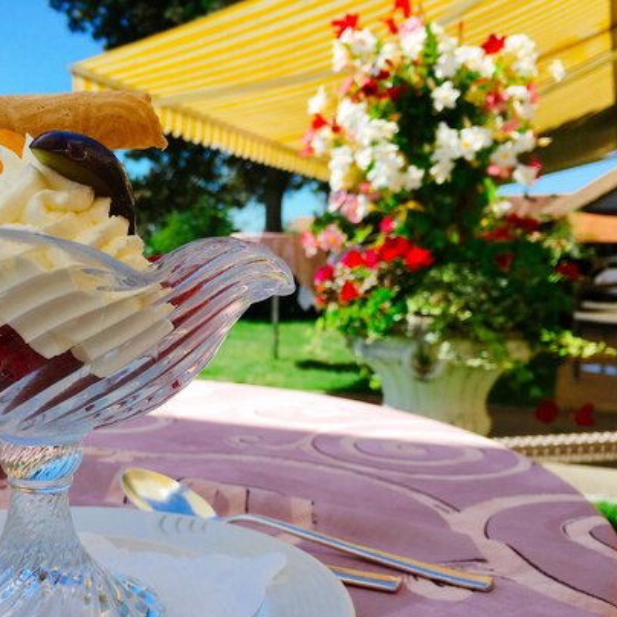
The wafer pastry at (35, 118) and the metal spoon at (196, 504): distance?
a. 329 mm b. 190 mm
b.
